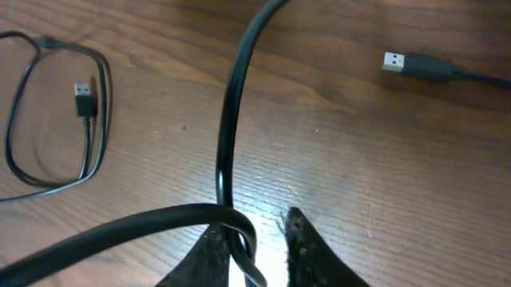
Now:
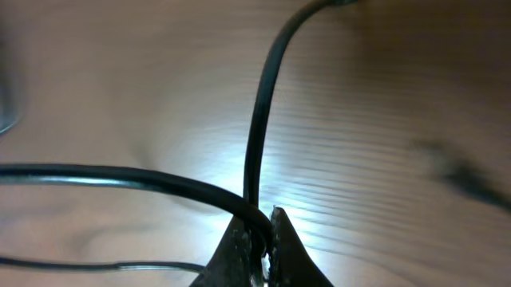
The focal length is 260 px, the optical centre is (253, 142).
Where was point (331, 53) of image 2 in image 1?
[417, 182]
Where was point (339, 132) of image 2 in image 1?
[413, 252]
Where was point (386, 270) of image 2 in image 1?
out of view
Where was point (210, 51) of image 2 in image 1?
[308, 154]
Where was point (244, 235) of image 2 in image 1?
on the gripper
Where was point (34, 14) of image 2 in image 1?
[171, 91]
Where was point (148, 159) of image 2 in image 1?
hidden
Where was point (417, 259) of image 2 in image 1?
out of view
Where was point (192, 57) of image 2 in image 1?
[292, 154]
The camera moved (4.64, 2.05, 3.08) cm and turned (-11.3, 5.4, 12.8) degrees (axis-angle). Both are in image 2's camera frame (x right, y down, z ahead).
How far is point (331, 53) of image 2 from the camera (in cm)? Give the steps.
Same point in image 1: (417, 182)
Lens distortion: small
With the camera's turn undone = (417, 182) rotated by (11.3, -5.4, -12.8) degrees = (384, 97)
Parallax in x = 384 - 331 = 53 px
Pixels from centre = 384 - 253 = 131 px
Depth = (focal length * move right - pixels from centre * move ahead) / parallax = (260 * 4.64 - 131 * 3.08) / 53 = (1206.4 - 403.48) / 53 = 802.92 / 53 = 15.1 cm
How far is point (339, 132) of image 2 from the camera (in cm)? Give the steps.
Same point in image 1: (413, 252)
Lens distortion: small
With the camera's turn undone = (413, 252) rotated by (11.3, -5.4, -12.8) degrees = (387, 161)
Parallax in x = 387 - 339 = 48 px
Pixels from centre = 387 - 253 = 134 px
Depth = (focal length * move right - pixels from centre * move ahead) / parallax = (260 * 4.64 - 134 * 3.08) / 48 = (1206.4 - 412.72) / 48 = 793.68 / 48 = 16.5 cm
